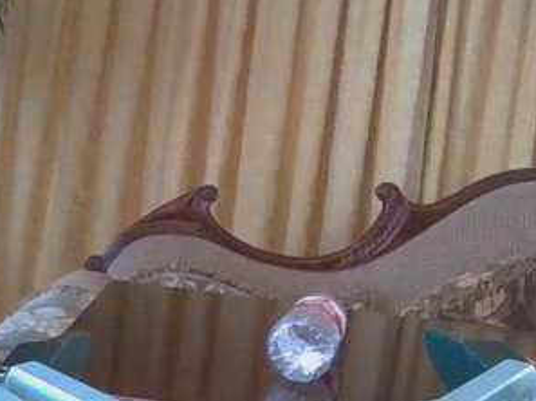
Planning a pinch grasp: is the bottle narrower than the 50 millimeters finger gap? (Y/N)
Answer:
N
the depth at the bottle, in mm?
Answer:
663
